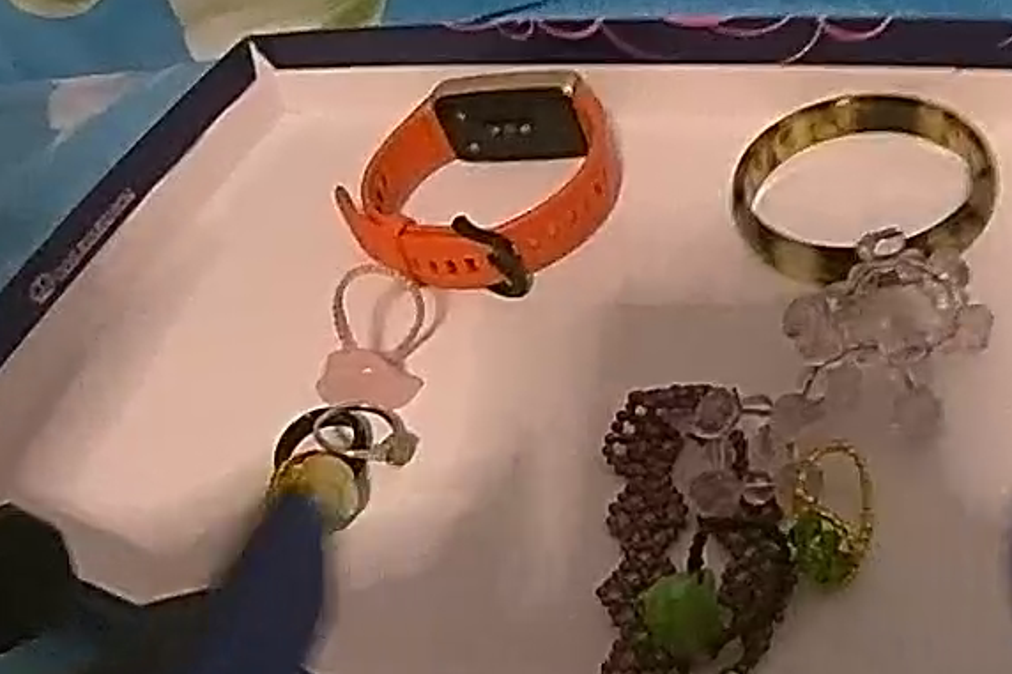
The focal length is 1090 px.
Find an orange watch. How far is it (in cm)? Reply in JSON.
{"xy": [499, 115], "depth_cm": 28.4}
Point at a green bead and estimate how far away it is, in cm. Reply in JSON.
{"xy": [685, 618], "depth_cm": 16.9}
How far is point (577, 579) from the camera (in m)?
0.19
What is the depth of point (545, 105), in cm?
27.8
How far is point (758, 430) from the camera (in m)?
0.20
